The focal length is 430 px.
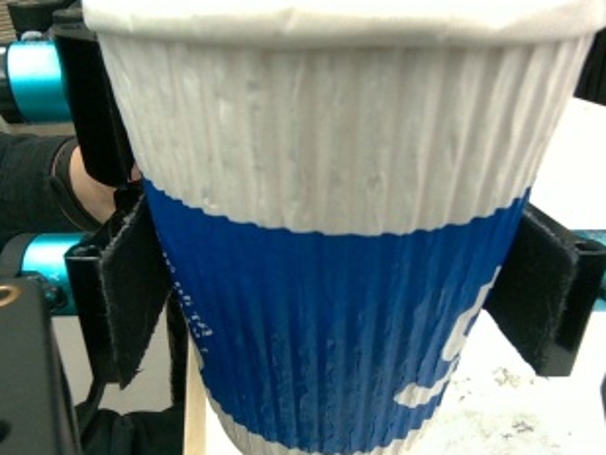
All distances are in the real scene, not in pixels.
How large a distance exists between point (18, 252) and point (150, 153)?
0.042m

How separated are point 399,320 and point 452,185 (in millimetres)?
25

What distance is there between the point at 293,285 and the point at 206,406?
211 millimetres

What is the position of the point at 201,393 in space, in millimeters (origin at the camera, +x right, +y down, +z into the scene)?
(-61, 99, 252)

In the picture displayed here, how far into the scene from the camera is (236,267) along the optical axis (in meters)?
0.066

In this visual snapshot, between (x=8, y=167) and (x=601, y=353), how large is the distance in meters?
0.373

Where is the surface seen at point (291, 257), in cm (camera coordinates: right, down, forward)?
(-0.2, 0.4, 6.2)

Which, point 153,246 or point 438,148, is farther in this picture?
point 153,246

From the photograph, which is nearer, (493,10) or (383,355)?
(493,10)

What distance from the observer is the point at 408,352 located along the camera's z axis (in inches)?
2.96

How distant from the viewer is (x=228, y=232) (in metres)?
0.063

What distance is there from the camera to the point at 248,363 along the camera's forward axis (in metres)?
0.078

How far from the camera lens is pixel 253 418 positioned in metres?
0.087

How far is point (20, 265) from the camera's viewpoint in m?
0.080

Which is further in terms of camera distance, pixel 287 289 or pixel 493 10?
pixel 287 289

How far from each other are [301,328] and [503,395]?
213 millimetres

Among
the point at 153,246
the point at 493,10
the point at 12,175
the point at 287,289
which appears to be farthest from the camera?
the point at 12,175

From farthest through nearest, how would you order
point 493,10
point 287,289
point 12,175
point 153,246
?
point 12,175 > point 153,246 > point 287,289 > point 493,10

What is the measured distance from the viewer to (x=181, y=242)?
0.070 m

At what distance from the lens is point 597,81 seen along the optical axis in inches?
49.16

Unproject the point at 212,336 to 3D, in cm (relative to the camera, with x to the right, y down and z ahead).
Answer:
(-1.7, 2.0, 7.9)

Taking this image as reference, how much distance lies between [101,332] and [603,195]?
1.489ft

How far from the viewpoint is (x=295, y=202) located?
0.057 meters
